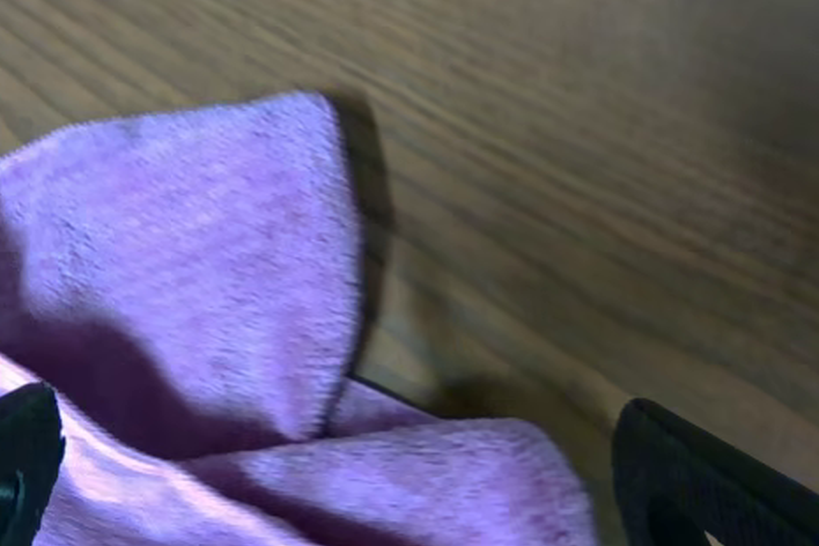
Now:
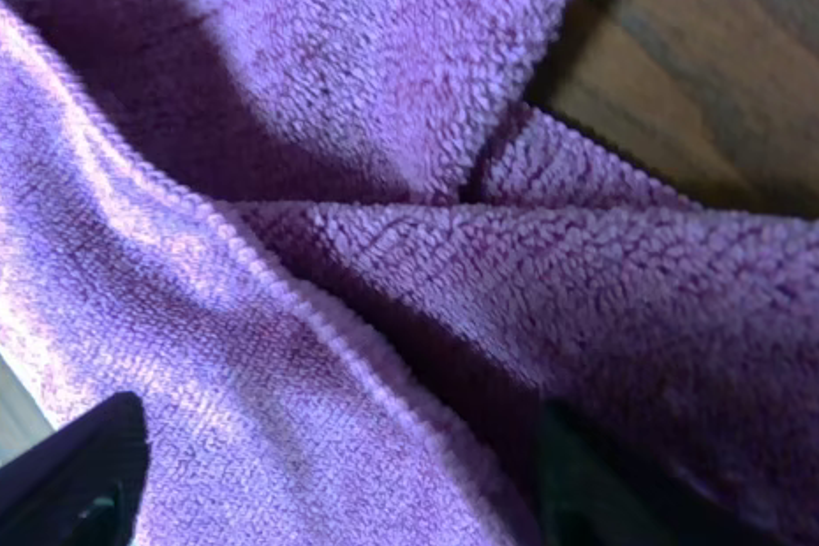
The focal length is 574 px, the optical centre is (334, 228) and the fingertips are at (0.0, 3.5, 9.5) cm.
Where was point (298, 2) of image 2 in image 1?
[206, 339]
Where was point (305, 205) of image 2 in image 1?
[223, 454]
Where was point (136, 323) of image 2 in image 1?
out of view
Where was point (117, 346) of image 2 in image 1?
out of view
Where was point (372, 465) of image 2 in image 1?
out of view
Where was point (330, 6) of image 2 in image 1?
[225, 339]
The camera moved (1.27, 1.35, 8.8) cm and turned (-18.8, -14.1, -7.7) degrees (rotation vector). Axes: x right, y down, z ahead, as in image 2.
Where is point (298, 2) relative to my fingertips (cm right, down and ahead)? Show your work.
Match in image 1: (206, 339)
Lens distortion: small
With the camera's turn undone = (206, 339) rotated by (18.8, 14.1, 7.7) degrees = (350, 140)
Shift in y = 140 - 2 = 138 px
Pixels from centre = 140 - 228 = -88 px
Depth = (focal length × move down - pixels from centre × move ahead) / shift = (574 × 1.35 - (-88) × 8.8) / 138 = (774.9 - (-774.4)) / 138 = 1549.3 / 138 = 11.2 cm
Right of the camera = (x - centre x) × depth / focal length = (298 - 334) × 11.2 / 574 = -0.7 cm
Down from the camera = (y - centre y) × depth / focal length = (2 - 228) × 11.2 / 574 = -4.4 cm
From the fingertips = (right, down, depth) - fingertips = (-0.7, -4.4, 11.2) - (0.0, 3.5, 9.5) = (-0.7, -7.9, 1.7) cm
Between the fingers? no
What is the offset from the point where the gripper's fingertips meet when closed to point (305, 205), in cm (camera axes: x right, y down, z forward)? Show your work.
Match in image 1: (223, 454)
Lens distortion: small
With the camera's turn undone = (223, 454) rotated by (18.8, 14.1, 7.7) degrees = (354, 246)
Shift in x = 354 - 305 = 49 px
Pixels from centre = 354 - 334 = 20 px
Depth = (focal length × move right - pixels from centre × move ahead) / shift = (574 × 1.27 - 20 × 8.8) / 49 = (728.98 - 176) / 49 = 552.98 / 49 = 11.3 cm
Right of the camera = (x - centre x) × depth / focal length = (305 - 334) × 11.3 / 574 = -0.6 cm
Down from the camera = (y - centre y) × depth / focal length = (205 - 228) × 11.3 / 574 = -0.5 cm
From the fingertips = (right, down, depth) - fingertips = (-0.6, -0.5, 11.3) - (0.0, 3.5, 9.5) = (-0.6, -4.0, 1.8) cm
Between the fingers? no
